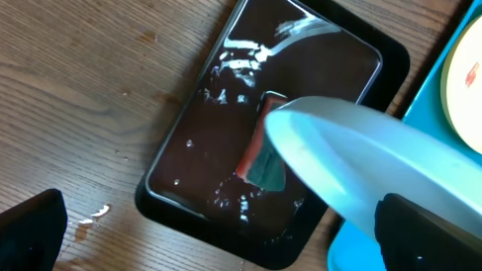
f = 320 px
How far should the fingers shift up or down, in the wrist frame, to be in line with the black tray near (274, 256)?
down by 0.250m
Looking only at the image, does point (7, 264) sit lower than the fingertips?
yes
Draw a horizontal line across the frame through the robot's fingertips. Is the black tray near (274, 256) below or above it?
below
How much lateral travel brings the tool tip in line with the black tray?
right by 0.059m
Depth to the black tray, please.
0.359m
